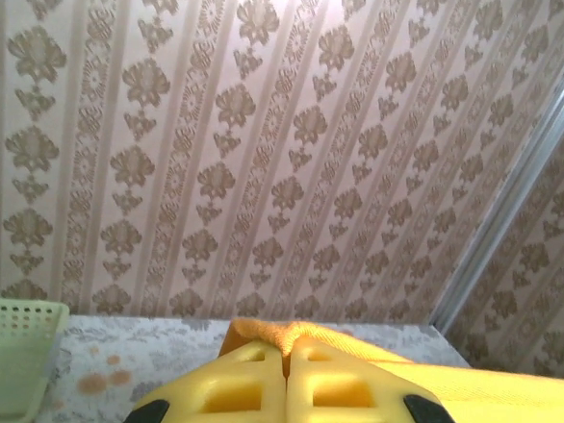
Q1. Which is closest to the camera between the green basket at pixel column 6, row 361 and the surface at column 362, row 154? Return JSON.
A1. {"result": "green basket at pixel column 6, row 361"}

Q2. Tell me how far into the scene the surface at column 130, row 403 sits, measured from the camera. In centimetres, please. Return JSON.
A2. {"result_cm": 55}

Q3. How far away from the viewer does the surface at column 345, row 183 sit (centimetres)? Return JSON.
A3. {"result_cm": 76}

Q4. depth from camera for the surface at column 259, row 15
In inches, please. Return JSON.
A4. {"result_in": 22}

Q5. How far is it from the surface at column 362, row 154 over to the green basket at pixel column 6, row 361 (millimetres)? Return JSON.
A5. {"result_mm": 688}

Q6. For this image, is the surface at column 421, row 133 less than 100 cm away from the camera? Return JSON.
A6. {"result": true}

